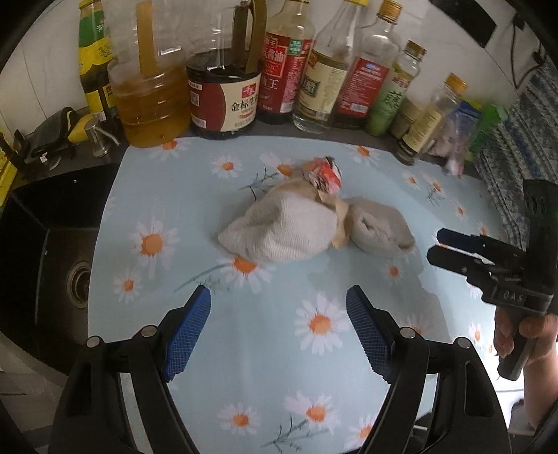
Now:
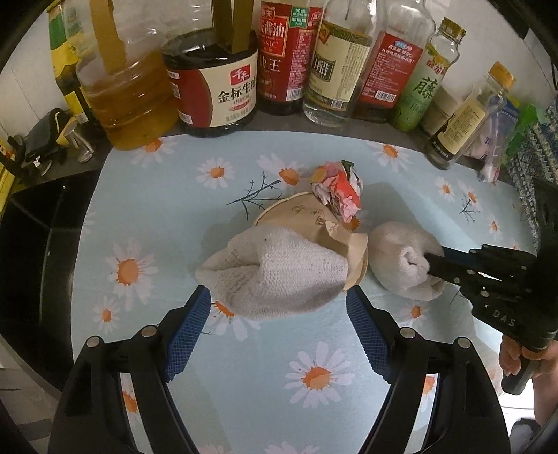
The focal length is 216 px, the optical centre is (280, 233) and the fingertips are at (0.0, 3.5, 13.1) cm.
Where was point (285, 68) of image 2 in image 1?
[281, 86]
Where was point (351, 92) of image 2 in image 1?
[331, 105]
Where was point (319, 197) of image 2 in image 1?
[310, 181]
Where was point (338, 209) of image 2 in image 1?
[325, 188]
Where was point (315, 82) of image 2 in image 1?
[304, 97]
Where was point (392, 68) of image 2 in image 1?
[364, 85]
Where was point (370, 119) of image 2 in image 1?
[346, 127]
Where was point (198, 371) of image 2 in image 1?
[219, 324]
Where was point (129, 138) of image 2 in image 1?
[147, 137]
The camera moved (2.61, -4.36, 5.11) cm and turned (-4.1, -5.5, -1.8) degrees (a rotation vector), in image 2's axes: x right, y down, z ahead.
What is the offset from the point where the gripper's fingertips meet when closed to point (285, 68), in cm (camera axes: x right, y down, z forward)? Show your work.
Same point in image 1: (281, 86)
Lens distortion: large, but it mostly cancels out here
Without the rotation = (281, 86) rotated by (4.1, 5.5, 1.8) degrees = (308, 62)
Parallax in x = 308 - 285 = 23 px
Pixels from centre = 308 - 280 = 28 px
Depth = (focal length · move right - pixels from centre · move ahead) / parallax = (216 · 2.61 - 28 · 5.11) / 23 = (563.76 - 143.08) / 23 = 420.68 / 23 = 18.3 cm
Right of the camera ≈ 0.6 cm
Down from the camera ≈ -17.8 cm
Offset = (right, down, depth) - fingertips = (0.6, -17.8, 18.3) - (0.0, 3.5, 13.1) = (0.6, -21.3, 5.2) cm
Would the fingertips close on that exact spot? no
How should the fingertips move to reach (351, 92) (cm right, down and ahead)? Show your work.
Same point in image 1: (331, 105)
Lens distortion: too large to triangulate
Estimated depth ≈ 19.0 cm
Right of the camera ≈ 7.8 cm
Down from the camera ≈ -15.3 cm
Offset = (right, down, depth) - fingertips = (7.8, -15.3, 19.0) - (0.0, 3.5, 13.1) = (7.8, -18.8, 5.9) cm
Would the fingertips close on that exact spot? no
